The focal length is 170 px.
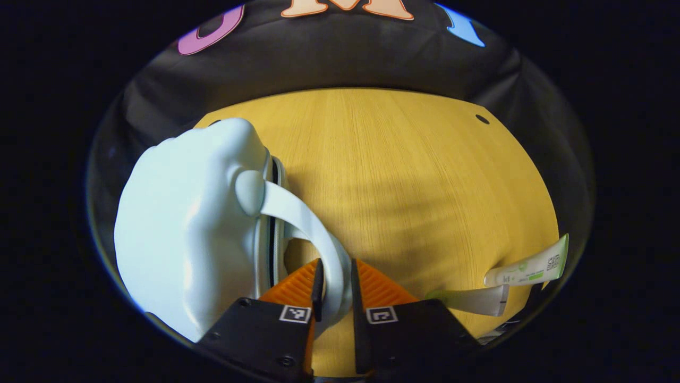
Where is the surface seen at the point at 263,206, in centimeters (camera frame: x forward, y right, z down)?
(12.4, -6.0, 1.1)

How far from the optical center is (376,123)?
1.090 ft

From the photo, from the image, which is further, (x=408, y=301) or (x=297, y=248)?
(x=297, y=248)

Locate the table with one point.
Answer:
(414, 175)

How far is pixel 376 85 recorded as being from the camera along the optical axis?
0.428 m

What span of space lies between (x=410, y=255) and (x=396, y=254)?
2.0cm

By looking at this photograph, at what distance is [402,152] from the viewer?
0.938 feet

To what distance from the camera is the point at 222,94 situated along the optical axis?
382mm

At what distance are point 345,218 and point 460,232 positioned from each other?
0.181 metres

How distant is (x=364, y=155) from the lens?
0.285 m

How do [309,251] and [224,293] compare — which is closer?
[224,293]

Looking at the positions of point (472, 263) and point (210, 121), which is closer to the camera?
point (472, 263)

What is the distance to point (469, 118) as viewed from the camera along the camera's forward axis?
356 millimetres

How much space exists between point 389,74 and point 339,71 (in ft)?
0.497

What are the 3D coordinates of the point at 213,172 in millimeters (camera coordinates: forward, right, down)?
(96, -90, -17)

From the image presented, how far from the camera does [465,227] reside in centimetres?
20.8

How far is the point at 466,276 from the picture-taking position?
6.63 inches

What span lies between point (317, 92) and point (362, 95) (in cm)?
13.4
